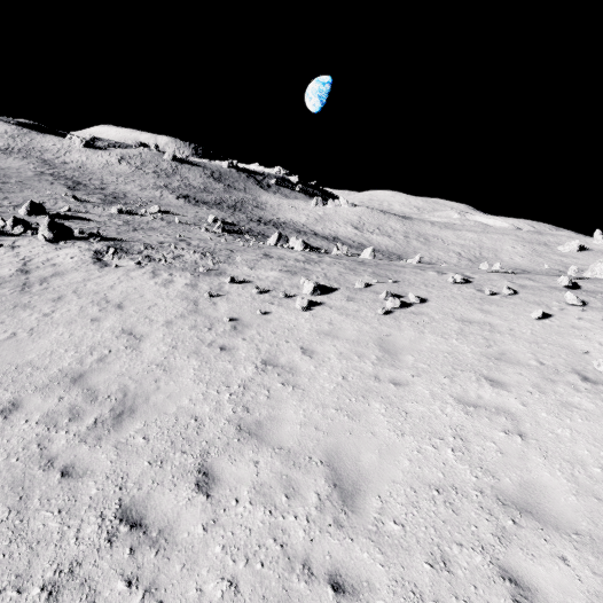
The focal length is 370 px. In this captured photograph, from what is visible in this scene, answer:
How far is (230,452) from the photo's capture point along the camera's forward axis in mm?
5879

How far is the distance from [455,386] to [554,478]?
2360 millimetres

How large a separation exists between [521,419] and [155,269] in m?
14.3

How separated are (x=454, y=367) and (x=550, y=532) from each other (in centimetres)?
388

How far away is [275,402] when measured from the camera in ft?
23.2

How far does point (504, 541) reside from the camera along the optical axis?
4566mm

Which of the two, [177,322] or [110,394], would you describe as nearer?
[110,394]

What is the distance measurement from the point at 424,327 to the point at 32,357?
32.1 ft

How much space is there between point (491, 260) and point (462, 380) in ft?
202

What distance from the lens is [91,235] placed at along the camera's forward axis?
72.1ft

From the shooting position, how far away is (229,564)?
13.9 feet

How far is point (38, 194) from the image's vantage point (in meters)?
44.6

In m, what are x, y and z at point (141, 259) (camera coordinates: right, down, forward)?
(-7.52, -1.94, 17.38)

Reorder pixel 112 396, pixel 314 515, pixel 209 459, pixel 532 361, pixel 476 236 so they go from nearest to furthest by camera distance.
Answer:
pixel 314 515 < pixel 209 459 < pixel 112 396 < pixel 532 361 < pixel 476 236

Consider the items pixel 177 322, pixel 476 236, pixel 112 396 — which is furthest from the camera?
pixel 476 236

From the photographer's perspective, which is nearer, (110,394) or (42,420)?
(42,420)

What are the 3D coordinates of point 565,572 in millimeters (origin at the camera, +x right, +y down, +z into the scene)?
(3119, 3204, 4215)

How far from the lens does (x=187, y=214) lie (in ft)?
170

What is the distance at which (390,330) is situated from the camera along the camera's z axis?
10.1 meters

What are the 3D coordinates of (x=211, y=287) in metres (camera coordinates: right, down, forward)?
(-3.36, -0.51, 13.78)

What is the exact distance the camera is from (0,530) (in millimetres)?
4528

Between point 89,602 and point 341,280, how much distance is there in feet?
40.6
